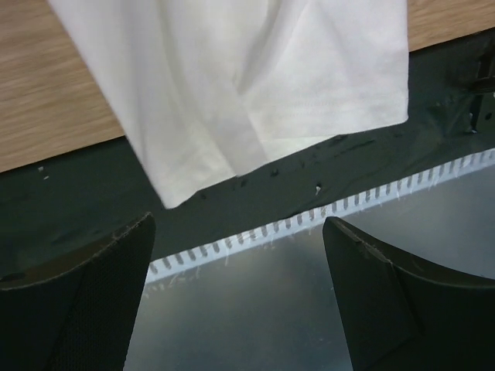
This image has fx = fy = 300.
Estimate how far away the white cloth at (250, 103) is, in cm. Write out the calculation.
Physical size ~ 19.4 cm
Edge pixels: (109, 103), (407, 103)
Apparent size = 407 - 109 = 298 px
Distance from the camera = focal length * physical size / apparent size = 300 * 19.4 / 298 = 19.5 cm
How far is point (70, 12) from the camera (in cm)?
15.1
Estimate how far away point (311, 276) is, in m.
0.308
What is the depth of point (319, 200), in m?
0.255
